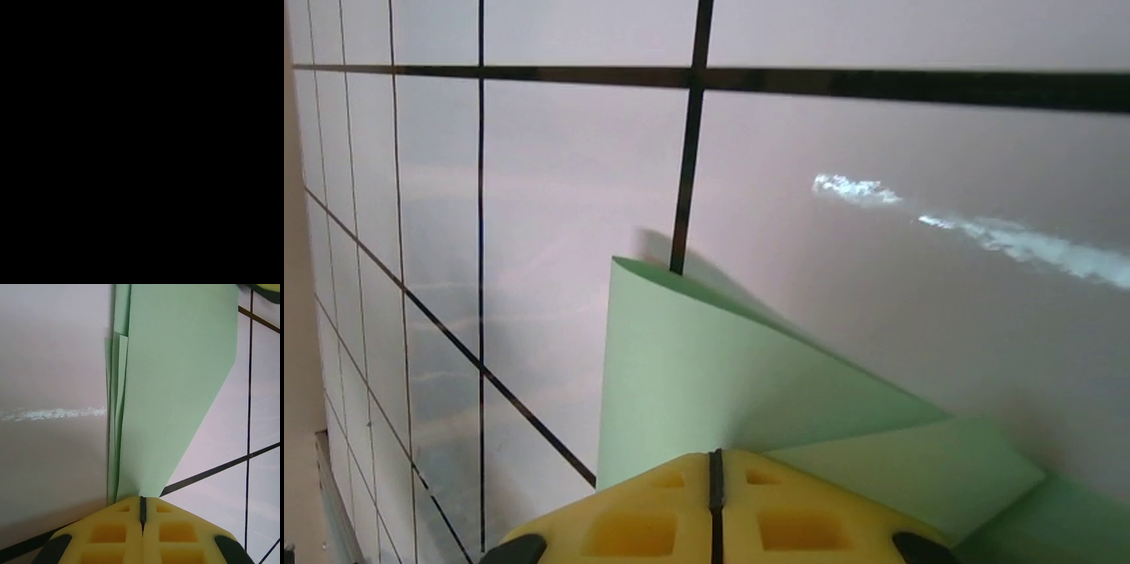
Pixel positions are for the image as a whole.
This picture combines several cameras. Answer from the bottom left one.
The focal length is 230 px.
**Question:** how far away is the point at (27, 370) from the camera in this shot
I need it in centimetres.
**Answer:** Close to 6.6 centimetres.

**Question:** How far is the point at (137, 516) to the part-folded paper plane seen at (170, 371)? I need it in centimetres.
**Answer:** Roughly 6.5 centimetres in a straight line.

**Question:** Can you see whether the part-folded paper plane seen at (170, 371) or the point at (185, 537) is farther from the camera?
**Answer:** I think the part-folded paper plane seen at (170, 371).

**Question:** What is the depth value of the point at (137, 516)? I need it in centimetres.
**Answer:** I'd estimate 7.5 centimetres.

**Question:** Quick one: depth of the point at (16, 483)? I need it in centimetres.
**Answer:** Depth: 6.6 centimetres.

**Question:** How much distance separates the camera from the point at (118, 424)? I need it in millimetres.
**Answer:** 89 millimetres from the camera.

